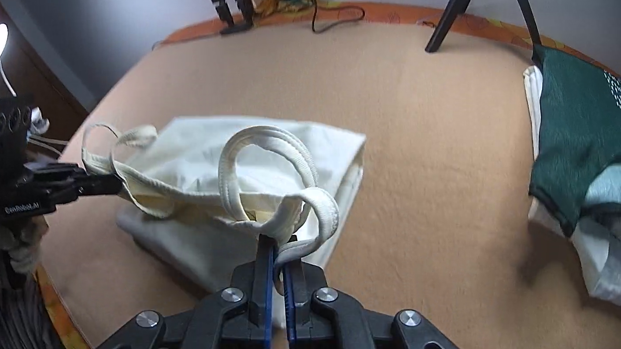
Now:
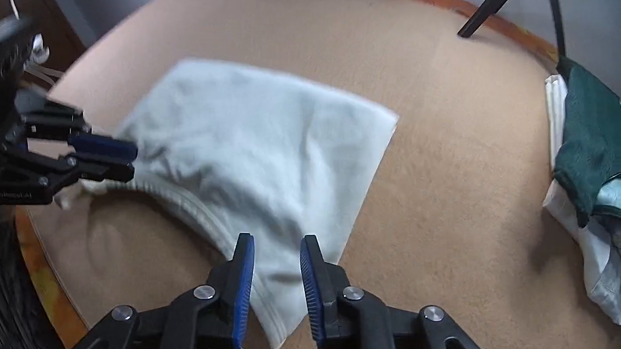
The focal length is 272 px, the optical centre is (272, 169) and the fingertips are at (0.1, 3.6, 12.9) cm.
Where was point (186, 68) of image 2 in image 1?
[178, 126]
